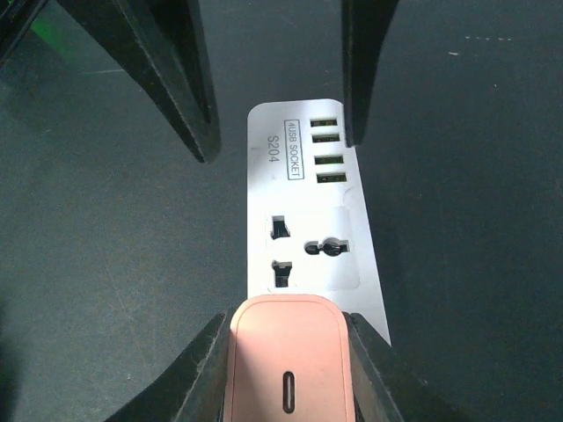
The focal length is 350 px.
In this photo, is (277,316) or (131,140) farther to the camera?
(131,140)

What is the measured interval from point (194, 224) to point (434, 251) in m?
0.12

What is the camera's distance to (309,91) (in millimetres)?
218

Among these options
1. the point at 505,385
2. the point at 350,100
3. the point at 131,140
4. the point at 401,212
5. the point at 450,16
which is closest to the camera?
the point at 350,100

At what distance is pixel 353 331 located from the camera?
0.08 m

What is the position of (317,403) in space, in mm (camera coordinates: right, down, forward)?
(9, 42, 76)

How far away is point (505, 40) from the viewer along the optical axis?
0.765 ft

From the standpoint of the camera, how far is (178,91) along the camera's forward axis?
10.9cm

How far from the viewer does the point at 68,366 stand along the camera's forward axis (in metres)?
0.15

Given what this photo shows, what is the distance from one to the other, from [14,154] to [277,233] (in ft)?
0.57

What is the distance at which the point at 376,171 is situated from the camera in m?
0.19

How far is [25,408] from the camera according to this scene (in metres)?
0.14

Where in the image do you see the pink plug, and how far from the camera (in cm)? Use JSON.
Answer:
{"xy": [286, 360], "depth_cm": 8.0}

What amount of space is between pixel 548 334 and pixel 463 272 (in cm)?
4.0

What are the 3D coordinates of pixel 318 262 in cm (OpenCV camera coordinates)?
(1.6, 1.9, 13.5)

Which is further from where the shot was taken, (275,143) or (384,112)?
(384,112)

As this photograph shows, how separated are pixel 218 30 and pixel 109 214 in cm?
15.9

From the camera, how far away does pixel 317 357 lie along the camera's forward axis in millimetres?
80
